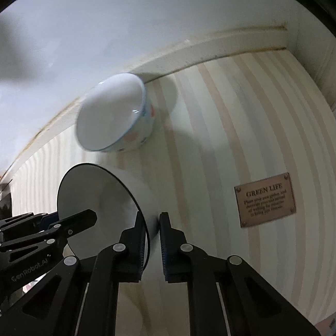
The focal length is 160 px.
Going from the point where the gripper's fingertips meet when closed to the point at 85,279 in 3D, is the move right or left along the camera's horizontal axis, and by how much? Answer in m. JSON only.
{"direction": "left", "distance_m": 0.026}

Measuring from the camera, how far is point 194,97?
21.0cm

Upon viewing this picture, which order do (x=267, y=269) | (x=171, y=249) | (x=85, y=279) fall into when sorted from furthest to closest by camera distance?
(x=267, y=269)
(x=171, y=249)
(x=85, y=279)

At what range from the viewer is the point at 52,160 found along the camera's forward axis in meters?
0.307

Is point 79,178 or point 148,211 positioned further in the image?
point 79,178

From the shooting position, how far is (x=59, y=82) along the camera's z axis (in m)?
0.192

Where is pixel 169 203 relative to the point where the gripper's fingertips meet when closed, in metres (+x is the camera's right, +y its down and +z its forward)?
(0.014, 0.001, 0.070)

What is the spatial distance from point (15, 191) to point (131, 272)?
67.9cm

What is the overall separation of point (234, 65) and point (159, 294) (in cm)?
35.7

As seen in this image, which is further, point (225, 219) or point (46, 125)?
point (46, 125)

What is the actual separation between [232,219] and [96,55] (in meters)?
0.285

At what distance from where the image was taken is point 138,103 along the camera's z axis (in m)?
0.239

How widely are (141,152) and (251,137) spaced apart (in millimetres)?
149

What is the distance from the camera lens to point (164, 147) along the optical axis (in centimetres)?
21.3

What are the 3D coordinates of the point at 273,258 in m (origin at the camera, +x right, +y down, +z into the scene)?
(0.130, 0.103, 0.138)

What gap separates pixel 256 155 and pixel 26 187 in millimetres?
581

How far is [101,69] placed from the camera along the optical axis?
0.666ft

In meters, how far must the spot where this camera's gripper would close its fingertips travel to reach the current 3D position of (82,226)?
0.073

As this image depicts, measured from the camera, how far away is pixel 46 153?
1.070 feet

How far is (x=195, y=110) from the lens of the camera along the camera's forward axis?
20.6cm

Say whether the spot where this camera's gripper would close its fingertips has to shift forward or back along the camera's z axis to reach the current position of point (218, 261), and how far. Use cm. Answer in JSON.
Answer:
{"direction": "back", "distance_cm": 5.9}

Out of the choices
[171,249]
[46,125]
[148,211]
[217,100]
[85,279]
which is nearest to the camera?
[85,279]

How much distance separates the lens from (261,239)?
0.150 m

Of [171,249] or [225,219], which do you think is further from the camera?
[225,219]

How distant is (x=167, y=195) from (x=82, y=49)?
236mm

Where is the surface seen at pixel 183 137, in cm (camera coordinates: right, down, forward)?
(2.0, -3.9, 20.6)

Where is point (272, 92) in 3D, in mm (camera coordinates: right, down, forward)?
(149, -107, 171)
